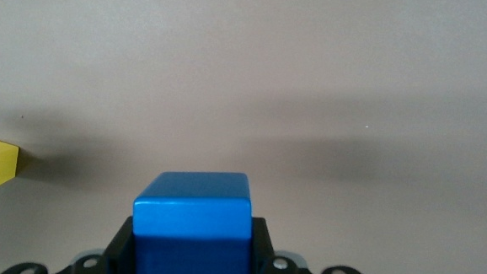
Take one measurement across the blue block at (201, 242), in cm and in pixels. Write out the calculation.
Actual size ≈ 4.8 cm
Edges: (135, 241), (250, 243)
Size in the image = √((250 - 135)² + (243 - 241)²) = 115 px
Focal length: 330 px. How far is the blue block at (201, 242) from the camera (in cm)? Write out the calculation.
Depth = focal length × actual size / size in the image = 330 × 4.8 / 115 = 13.8 cm
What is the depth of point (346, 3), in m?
0.391
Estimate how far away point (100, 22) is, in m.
0.421
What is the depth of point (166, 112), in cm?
43.8
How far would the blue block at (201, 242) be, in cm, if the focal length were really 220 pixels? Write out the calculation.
Depth = focal length × actual size / size in the image = 220 × 4.8 / 115 = 9.2 cm
